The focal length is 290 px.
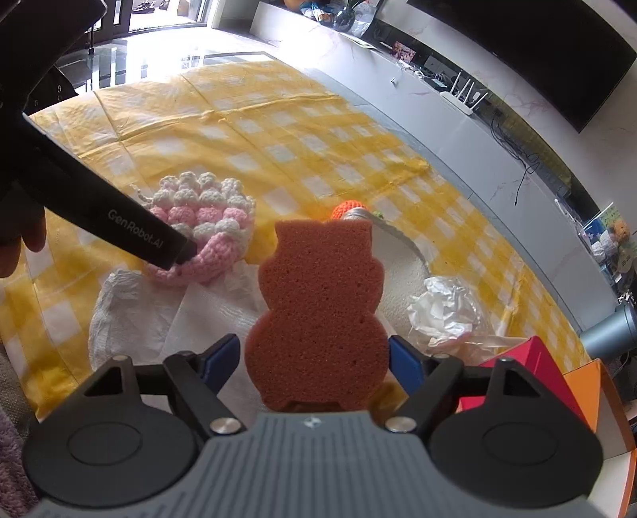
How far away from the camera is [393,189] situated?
0.383 m

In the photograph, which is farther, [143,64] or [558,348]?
[143,64]

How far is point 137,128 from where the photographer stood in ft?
0.963

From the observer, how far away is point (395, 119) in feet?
4.860

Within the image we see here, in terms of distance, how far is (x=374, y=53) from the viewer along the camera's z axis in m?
1.332

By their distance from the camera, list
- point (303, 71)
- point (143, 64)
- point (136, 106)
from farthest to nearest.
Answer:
1. point (303, 71)
2. point (143, 64)
3. point (136, 106)

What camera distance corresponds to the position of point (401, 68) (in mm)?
1294

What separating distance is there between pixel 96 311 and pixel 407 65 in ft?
6.037

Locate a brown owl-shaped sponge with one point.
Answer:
(319, 318)

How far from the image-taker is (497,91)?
1.201m

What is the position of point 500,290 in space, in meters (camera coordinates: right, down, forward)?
(0.260, 0.030, 0.357)

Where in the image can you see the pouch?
(206,223)

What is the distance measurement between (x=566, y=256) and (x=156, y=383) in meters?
1.747

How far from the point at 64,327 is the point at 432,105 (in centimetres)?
166.2

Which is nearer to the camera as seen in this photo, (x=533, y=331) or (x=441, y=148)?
(x=533, y=331)

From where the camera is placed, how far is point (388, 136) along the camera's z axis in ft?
1.545

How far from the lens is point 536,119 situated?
3.701ft

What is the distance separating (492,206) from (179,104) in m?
1.519

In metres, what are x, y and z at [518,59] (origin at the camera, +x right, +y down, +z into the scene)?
(1.035, -1.058, 0.954)
